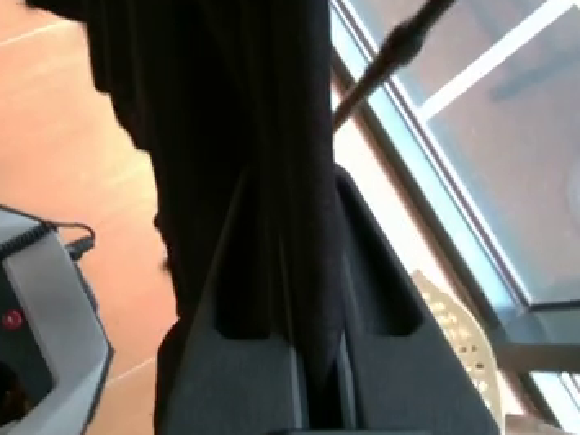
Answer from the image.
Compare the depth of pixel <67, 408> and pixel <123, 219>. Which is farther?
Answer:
pixel <123, 219>
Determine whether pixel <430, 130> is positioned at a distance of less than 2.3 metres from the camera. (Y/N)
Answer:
Y
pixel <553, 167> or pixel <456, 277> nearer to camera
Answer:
pixel <553, 167>
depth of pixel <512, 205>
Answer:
about 1.4 metres
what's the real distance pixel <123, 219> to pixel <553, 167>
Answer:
about 1.0 metres
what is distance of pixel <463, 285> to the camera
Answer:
about 1.4 metres
